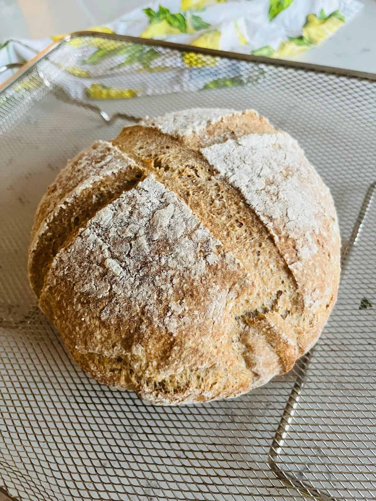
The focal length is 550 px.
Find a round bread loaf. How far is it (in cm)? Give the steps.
Position in the image: (187, 256)
Edges: (36, 294), (335, 216)
Apparent span = √((335 - 36)² + (294 - 216)²) = 309 px
Actual span ≈ 19.0 cm
Distance from the camera = focal length × actual span / apparent span = 550 × 19.0 / 309 = 33.8 cm
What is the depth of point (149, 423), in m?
0.37
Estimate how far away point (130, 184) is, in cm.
36.2
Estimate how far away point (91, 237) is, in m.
0.34
